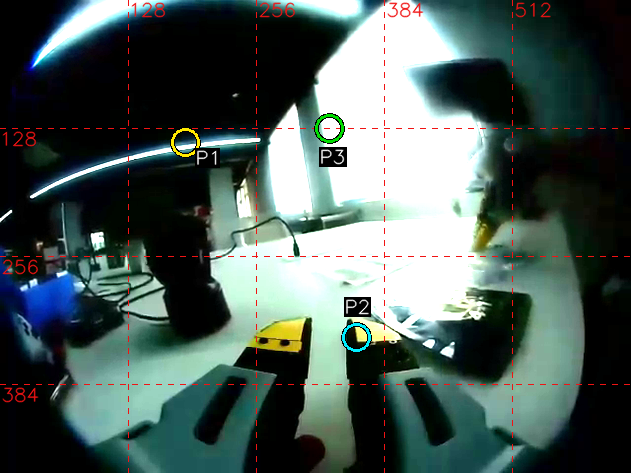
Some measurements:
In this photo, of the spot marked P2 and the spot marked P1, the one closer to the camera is the spot marked P2.
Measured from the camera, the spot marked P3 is 2.35 m away.
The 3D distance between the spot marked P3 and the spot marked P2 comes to 2.59 m.
